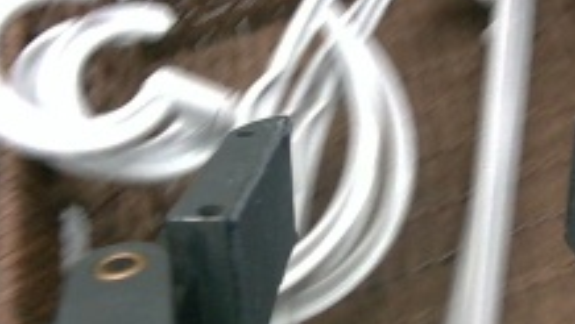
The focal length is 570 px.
Query: What's the depth of the hooks at column 67, row 85 in this frame? I need it in inches.
Result: 7.8
Query: Estimate how far from the lens point column 518, row 77 is. I need it in inches.
Result: 11.0
Query: What's the camera's distance to point column 228, row 80? I need it in inches.
Result: 13.1
Query: What is the depth value of point column 172, row 264? I need it in inches.
Result: 3.1
Query: ok so point column 476, row 77 and point column 278, row 96, which one is further away from the camera in this shot
Result: point column 476, row 77
Query: How far is point column 101, row 119 from me, looking through this camera? I need it in inches.
Result: 7.5
Query: What's the distance to point column 64, row 246 from the camera position? I need it in inches.
Result: 8.1
